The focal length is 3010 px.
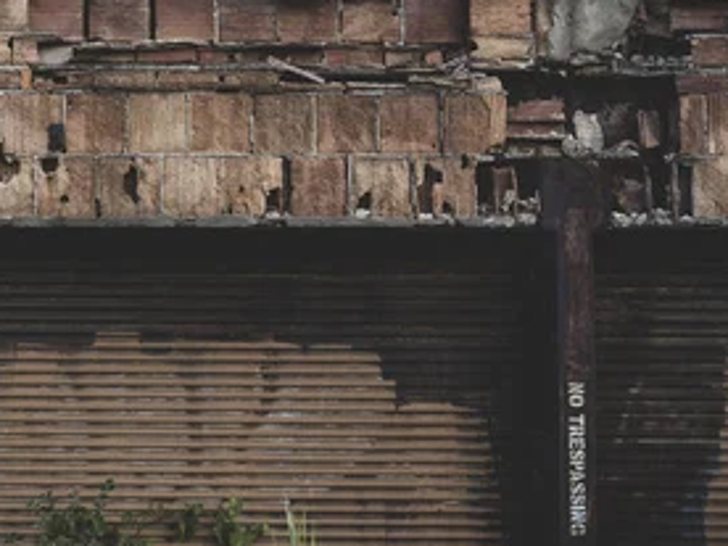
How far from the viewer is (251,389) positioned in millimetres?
12124

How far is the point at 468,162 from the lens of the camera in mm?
12019

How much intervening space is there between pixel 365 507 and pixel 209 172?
149 centimetres

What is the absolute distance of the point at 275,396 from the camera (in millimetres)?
12127

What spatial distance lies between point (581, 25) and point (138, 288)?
207 centimetres

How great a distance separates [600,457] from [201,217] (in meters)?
1.89

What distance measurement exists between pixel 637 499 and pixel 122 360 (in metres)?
2.15

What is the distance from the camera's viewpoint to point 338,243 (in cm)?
1214

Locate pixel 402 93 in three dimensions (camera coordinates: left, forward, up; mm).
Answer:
(-152, 12086, 717)

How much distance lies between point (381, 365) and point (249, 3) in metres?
1.55

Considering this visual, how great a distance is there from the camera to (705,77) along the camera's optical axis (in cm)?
1211

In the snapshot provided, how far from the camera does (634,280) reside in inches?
483

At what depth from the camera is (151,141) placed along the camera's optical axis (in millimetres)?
11909

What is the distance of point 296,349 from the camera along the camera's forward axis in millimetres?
12145

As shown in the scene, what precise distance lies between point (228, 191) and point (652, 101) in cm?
178

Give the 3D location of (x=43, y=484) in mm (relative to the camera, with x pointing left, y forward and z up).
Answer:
(1286, 12028, -847)

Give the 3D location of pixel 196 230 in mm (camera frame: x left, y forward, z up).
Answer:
(665, 11946, 168)

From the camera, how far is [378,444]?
12125mm
